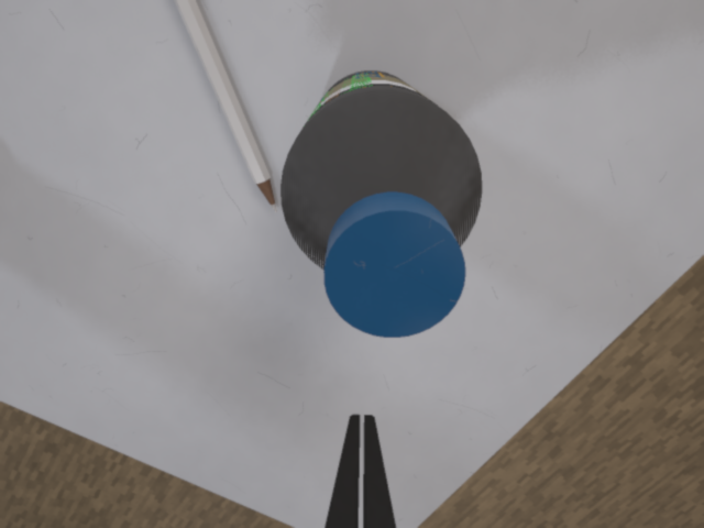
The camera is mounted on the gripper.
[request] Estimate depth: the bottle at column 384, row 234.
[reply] 9.6 cm
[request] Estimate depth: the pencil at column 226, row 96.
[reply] 25.9 cm
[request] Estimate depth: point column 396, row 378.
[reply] 35.1 cm
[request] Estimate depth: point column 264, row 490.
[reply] 40.1 cm
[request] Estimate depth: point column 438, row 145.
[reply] 13.0 cm
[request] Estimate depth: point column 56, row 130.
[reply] 27.7 cm
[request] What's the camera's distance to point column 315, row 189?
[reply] 12.9 cm
